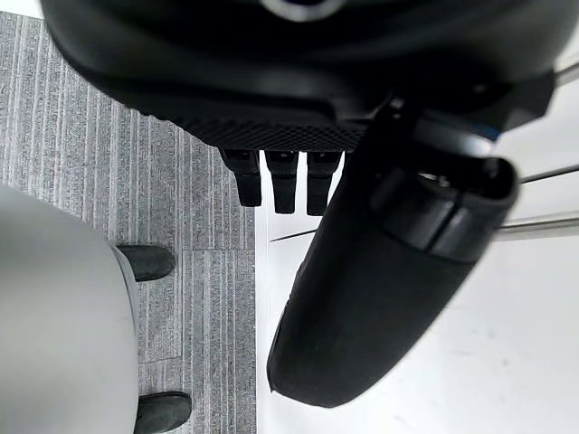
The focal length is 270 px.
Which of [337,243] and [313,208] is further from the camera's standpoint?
[313,208]

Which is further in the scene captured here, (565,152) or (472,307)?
(472,307)

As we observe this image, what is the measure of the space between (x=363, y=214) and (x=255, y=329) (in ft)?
2.014

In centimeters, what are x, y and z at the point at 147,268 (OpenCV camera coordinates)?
(-29.4, 7.1, 51.1)

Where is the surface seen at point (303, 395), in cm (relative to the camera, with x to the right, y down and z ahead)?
(0.0, 4.4, 7.2)

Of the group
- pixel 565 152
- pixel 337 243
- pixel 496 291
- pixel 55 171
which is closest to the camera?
pixel 337 243

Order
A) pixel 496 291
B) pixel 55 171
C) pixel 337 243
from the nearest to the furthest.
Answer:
pixel 337 243, pixel 496 291, pixel 55 171

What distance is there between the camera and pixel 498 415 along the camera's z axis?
0.486 ft

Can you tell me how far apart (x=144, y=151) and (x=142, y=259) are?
0.221 metres

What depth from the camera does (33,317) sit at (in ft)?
0.404

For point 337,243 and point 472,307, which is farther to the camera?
point 472,307

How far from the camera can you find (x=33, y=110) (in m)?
0.479

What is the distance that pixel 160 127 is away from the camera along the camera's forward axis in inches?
22.16

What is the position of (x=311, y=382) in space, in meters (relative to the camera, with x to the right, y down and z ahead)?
(0.002, 0.038, 0.067)

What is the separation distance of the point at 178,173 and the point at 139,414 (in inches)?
18.28

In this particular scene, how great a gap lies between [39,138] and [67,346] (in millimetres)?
545

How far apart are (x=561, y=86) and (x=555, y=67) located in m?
0.077

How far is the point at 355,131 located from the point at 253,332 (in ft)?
1.971

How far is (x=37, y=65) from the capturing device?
487 mm

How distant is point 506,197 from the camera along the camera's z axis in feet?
0.139

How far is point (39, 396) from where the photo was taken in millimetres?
134

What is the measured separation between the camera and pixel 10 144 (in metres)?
0.461

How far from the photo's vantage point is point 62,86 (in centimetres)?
50.1
